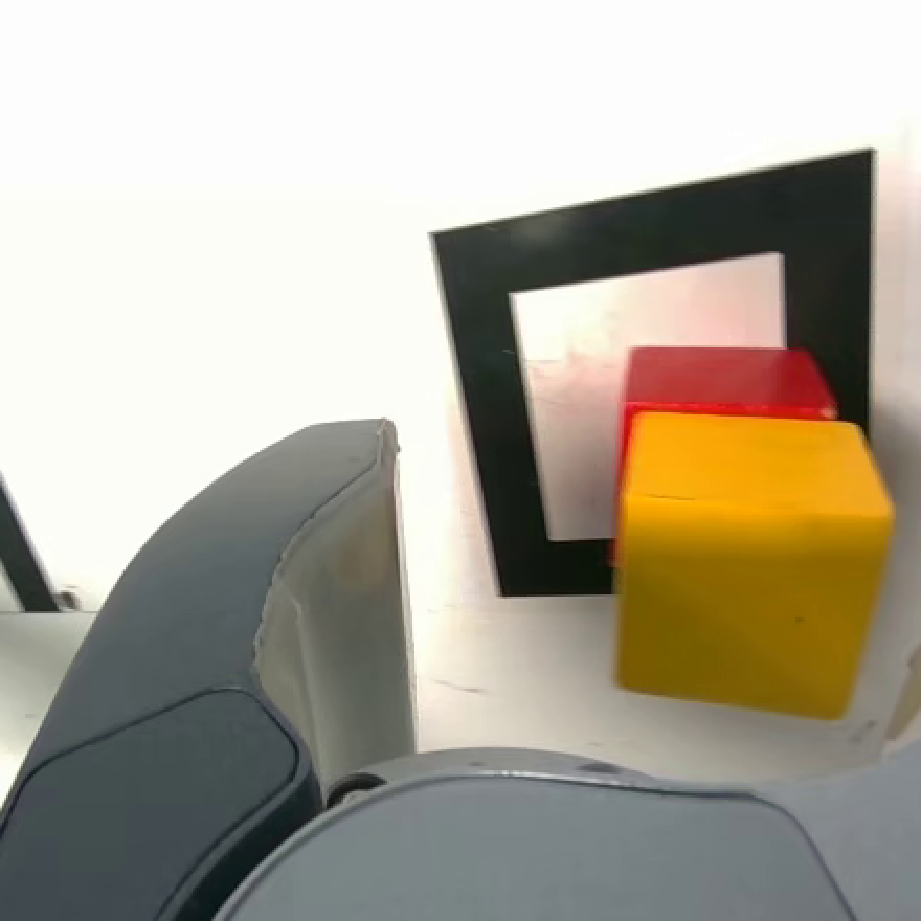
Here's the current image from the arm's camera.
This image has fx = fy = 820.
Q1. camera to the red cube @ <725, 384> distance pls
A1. 6.8 inches.

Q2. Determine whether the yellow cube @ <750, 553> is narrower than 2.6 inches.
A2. Yes.

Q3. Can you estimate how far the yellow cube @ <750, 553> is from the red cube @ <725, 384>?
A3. 2.2 inches.

